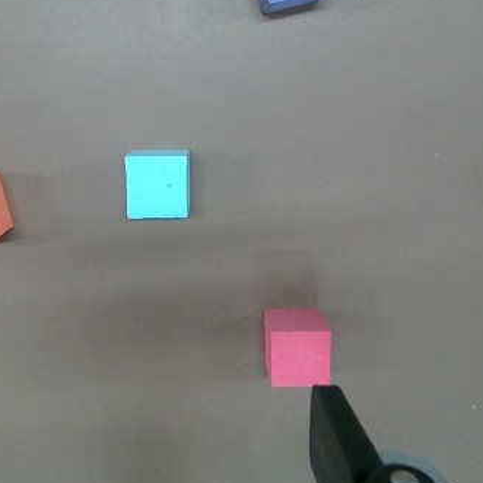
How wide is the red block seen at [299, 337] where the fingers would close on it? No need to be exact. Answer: roughly 6cm
